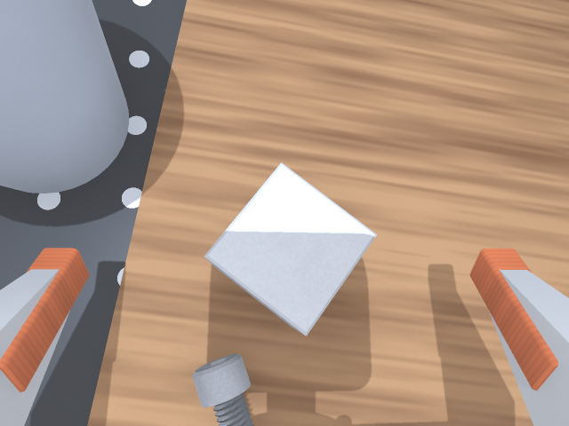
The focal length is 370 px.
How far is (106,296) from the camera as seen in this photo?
0.400ft

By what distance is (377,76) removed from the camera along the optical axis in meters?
0.15

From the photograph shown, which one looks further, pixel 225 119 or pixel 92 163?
pixel 225 119

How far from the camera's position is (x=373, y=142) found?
0.472 feet

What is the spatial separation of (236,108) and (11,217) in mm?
86

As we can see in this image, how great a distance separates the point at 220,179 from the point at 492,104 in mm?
116

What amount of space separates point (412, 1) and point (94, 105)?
13.9cm

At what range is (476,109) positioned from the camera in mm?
152

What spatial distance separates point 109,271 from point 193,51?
0.09 meters

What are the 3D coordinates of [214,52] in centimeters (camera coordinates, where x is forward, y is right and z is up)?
(14.5, -2.7, 6.3)

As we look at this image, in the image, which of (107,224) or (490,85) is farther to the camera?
(490,85)

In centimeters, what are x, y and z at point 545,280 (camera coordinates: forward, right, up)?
(13.9, 9.8, -2.5)

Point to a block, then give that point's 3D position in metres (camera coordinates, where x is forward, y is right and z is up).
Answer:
(291,248), at (0.098, 0.002, -0.010)

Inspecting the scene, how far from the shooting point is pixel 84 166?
0.12 meters

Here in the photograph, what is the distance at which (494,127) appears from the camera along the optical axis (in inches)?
5.95

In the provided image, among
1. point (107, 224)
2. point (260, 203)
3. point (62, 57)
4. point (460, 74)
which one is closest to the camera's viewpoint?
point (62, 57)

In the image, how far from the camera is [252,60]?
0.480ft

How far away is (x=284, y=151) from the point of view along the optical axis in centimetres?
13.9
